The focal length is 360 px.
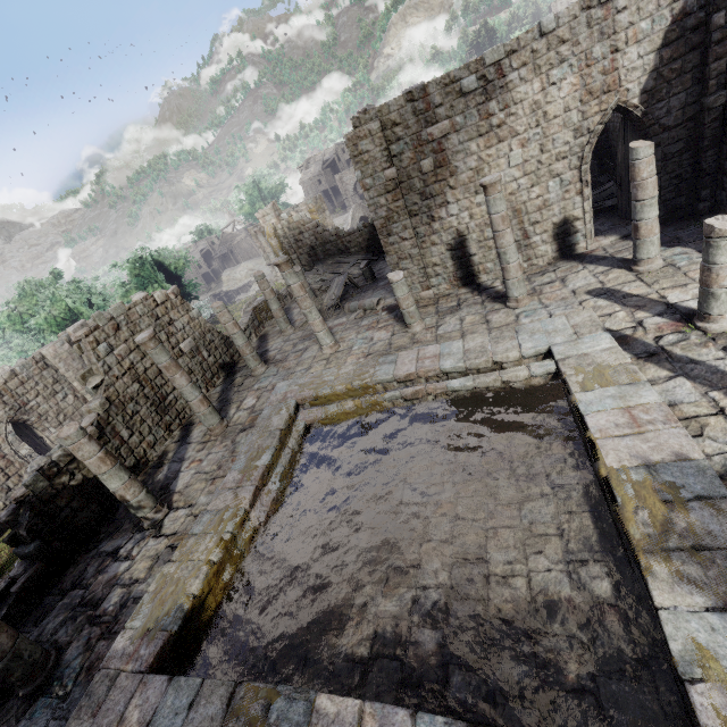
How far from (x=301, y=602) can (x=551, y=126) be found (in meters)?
14.4

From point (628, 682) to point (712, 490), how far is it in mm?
2636

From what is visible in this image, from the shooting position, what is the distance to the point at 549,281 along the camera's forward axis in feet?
40.1

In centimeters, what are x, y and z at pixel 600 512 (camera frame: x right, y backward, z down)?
(375, -576, 237)

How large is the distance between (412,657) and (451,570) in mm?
1325

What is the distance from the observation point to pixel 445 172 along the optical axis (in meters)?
12.5

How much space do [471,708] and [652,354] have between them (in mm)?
7238

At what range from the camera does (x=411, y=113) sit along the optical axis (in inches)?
463

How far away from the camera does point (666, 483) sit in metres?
5.15

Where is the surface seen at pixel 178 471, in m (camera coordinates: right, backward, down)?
(-5.86, -11.55, 3.45)

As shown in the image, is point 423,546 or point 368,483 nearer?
point 423,546

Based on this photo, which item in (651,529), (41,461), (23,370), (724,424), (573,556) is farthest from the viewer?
(23,370)

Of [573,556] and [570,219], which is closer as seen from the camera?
[573,556]

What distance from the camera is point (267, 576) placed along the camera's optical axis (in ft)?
24.2

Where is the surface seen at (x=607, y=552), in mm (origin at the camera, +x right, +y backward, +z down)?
(3543, -5285, 2750)

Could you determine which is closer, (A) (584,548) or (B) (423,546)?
(A) (584,548)

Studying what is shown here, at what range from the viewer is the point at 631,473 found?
17.9 ft

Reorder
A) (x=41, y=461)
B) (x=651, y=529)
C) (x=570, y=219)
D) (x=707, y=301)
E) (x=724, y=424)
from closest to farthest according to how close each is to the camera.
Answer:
(x=651, y=529), (x=724, y=424), (x=707, y=301), (x=41, y=461), (x=570, y=219)

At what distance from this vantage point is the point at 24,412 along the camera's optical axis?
1958 cm

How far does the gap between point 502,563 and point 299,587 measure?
3.74 m

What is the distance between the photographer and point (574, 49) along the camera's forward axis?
10266 mm

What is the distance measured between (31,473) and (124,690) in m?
6.86

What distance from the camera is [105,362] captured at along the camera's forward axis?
12219 millimetres
